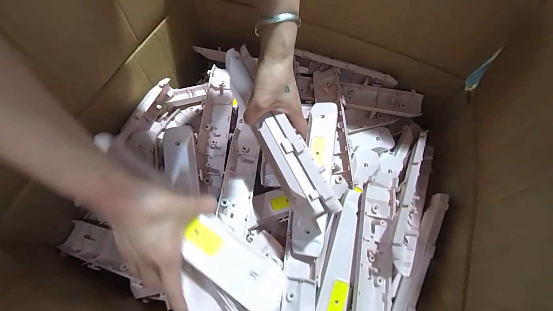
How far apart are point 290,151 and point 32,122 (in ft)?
0.80

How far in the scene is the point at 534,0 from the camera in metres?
0.32

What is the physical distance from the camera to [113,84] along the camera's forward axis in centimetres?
44.4

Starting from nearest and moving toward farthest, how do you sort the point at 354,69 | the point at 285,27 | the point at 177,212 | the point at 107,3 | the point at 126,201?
the point at 126,201 < the point at 177,212 < the point at 285,27 < the point at 107,3 < the point at 354,69

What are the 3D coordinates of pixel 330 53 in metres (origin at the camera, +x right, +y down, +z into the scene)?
(0.123, -0.229, 0.587)

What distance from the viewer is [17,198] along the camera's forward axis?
13.69 inches

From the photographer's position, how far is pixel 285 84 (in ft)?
1.08

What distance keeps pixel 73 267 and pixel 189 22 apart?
1.694ft

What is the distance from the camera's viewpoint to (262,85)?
1.066 ft

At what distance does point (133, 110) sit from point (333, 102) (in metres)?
0.38

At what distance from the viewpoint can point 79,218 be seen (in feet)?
1.51

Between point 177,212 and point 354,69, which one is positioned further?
point 354,69

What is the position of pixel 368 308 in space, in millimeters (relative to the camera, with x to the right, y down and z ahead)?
(137, 227, 385)

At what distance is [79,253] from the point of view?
420mm

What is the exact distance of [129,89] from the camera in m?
0.48

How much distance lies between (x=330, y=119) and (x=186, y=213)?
0.32 m

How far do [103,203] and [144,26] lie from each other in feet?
1.20

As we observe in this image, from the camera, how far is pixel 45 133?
194mm

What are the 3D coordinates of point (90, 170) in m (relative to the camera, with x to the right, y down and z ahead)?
(-0.149, 0.012, 0.208)

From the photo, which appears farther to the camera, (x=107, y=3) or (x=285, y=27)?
(x=107, y=3)

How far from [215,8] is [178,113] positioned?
0.24m

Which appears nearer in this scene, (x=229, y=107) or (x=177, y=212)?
(x=177, y=212)

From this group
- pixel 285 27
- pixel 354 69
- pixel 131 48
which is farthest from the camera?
pixel 354 69
